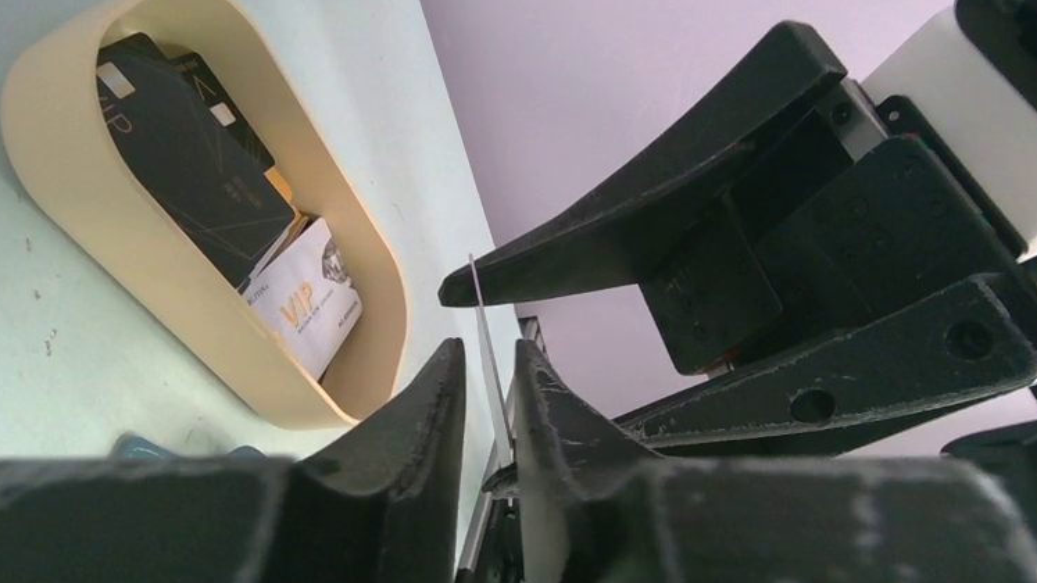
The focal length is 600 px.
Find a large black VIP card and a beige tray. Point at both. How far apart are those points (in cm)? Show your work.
Large black VIP card: at (186, 158), depth ≈ 21.0 cm
Beige tray: at (81, 182), depth ≈ 16.9 cm
Difference across the image ≈ 1.8 cm
Depth difference = 21.0 - 16.9 = 4.1 cm
Distance = √(difference across the image² + depth difference²) = √(1.8² + 4.1²) = 4.5 cm
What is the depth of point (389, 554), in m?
0.051
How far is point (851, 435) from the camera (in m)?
0.145
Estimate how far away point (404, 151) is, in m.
0.463
